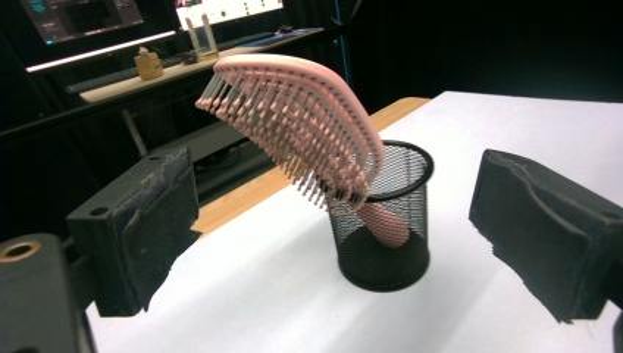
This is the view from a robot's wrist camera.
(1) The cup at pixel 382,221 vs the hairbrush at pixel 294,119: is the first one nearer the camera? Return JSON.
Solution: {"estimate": false}
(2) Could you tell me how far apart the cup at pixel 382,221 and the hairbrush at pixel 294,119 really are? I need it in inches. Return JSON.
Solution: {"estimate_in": 4.6}
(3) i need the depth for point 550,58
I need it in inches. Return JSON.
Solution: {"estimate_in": 39.7}
